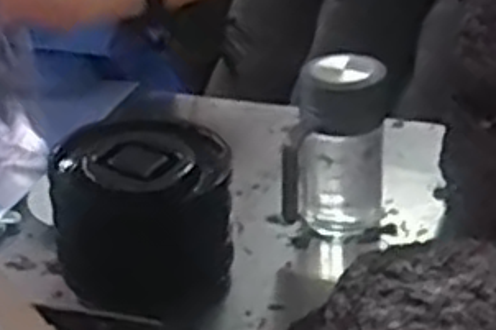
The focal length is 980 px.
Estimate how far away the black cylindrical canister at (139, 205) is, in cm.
85.5
